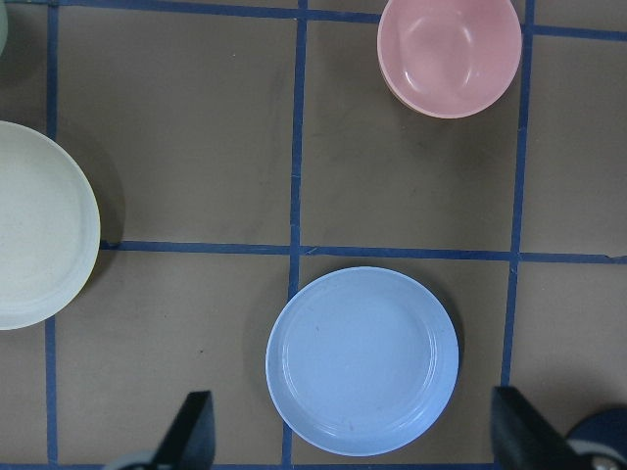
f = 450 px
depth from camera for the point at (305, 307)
476 mm
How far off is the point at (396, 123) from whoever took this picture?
478 mm
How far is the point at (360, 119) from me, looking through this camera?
475 mm
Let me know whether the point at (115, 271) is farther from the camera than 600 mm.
No
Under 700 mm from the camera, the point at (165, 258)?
Yes
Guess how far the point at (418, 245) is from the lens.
490 mm
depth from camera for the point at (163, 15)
453 mm
